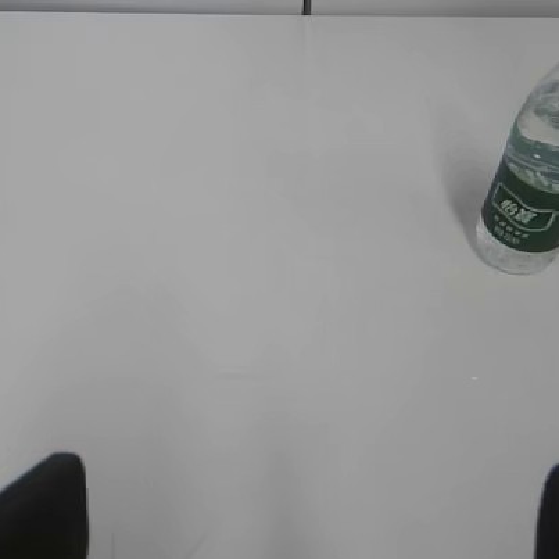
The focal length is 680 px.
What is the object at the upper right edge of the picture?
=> a plastic water bottle
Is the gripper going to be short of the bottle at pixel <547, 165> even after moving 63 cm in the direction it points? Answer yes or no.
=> no
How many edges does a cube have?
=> A cube has 12 edges.
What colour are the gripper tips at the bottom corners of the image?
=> black
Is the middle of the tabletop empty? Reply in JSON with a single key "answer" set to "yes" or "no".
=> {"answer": "yes"}
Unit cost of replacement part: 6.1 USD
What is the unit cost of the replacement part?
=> 6.1 USD
